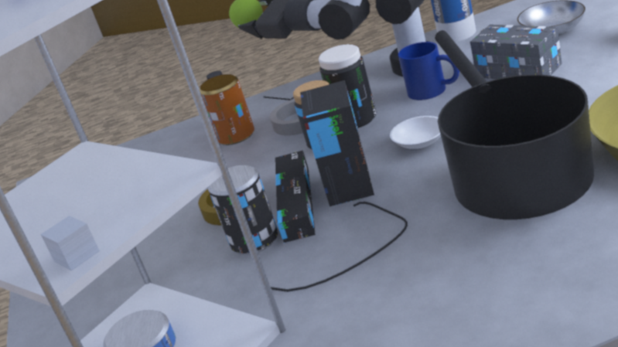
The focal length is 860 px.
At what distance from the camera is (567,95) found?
3.917 ft

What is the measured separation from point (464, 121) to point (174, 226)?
1.570 feet

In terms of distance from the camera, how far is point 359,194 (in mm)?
1276

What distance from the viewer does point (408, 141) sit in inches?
54.40

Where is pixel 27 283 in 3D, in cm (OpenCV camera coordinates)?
(-27.4, 10.7, 83.9)

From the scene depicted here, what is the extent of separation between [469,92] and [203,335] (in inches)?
20.13

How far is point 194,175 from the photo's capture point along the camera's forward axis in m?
0.942

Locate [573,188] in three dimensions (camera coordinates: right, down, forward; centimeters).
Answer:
(34.7, 2.0, 112.2)

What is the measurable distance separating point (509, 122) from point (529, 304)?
36.6 centimetres

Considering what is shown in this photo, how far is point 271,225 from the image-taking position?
123.0 centimetres

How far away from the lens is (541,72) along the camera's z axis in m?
1.431

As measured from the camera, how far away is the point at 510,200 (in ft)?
3.671

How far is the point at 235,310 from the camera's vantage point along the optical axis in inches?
43.59

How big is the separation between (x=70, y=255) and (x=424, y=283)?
44.8 cm

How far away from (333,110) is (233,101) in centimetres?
35.1

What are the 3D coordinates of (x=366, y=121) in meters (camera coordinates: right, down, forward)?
(0.098, -0.089, 1.470)

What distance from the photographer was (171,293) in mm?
1179
